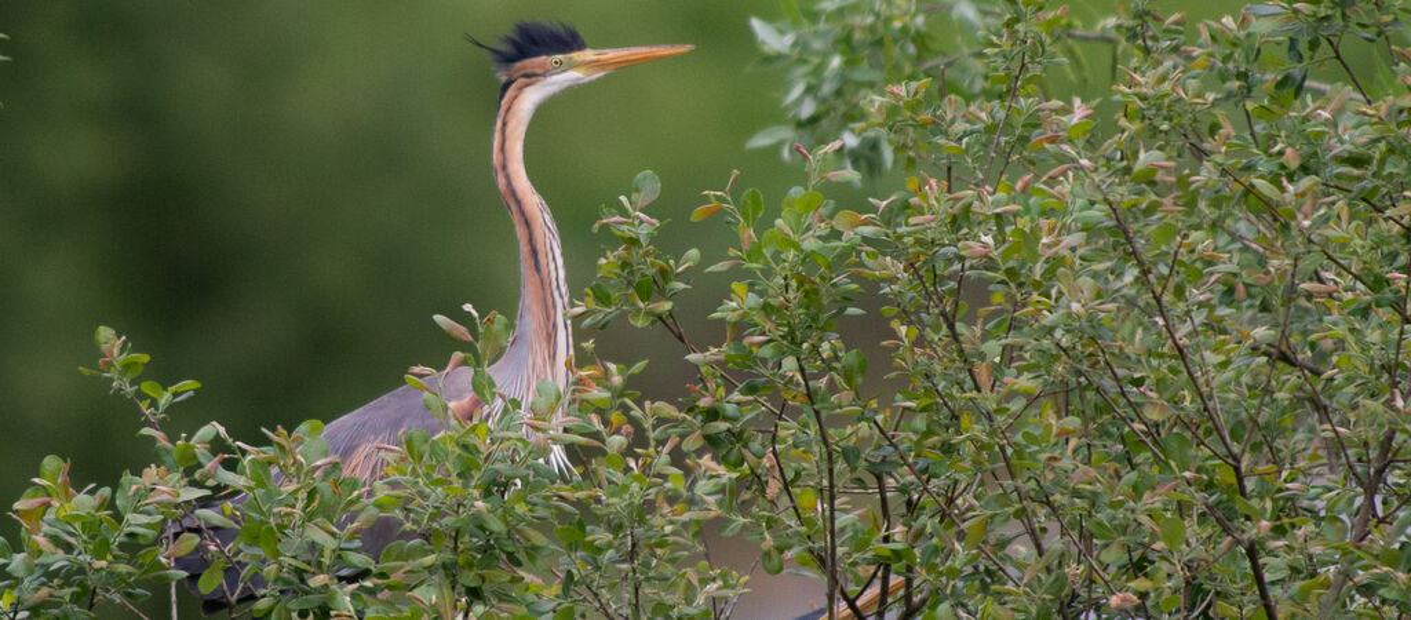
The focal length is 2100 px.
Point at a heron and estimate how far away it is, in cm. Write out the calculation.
Position in the image: (542, 284)
Edges: (225, 606), (605, 51)
Apparent span = √((605 − 225)² + (606 − 51)²) = 673 px
True span ≈ 66.0 cm
Distance from the camera = focal length × true span ÷ apparent span = 2100 × 66.0 ÷ 673 = 205.9 cm
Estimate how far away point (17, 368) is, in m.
2.705
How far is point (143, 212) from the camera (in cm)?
279.7
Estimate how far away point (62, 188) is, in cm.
275.3
